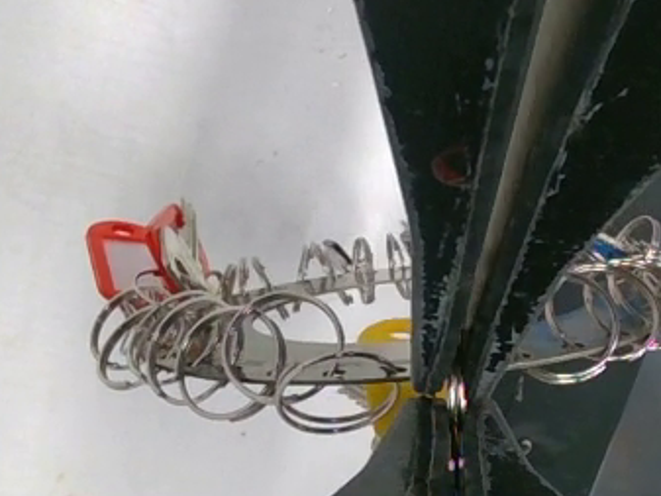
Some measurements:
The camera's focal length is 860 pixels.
**what depth is the point at (422,126) at
[A] 9 cm
[B] 5 cm**
[A] 9 cm

**between the point at (630,8) and the point at (587,430) which is further from camera
[A] the point at (587,430)
[B] the point at (630,8)**
[A] the point at (587,430)

**depth from camera for the point at (46,485)
[A] 21 cm
[B] 11 cm
[C] 5 cm
[D] 42 cm**
[D] 42 cm

**What's the as-the-crow-flies distance from the point at (281,373) to the point at (46,485)?
[A] 7 cm
[B] 30 cm
[C] 15 cm**
[B] 30 cm

**What's the depth of the point at (610,375) in this frame?
[A] 28 cm
[B] 44 cm**
[B] 44 cm

**Distance, the point at (610,375) to the point at (122,48)?
[A] 274 cm
[B] 29 cm
[C] 61 cm
[D] 129 cm**
[B] 29 cm

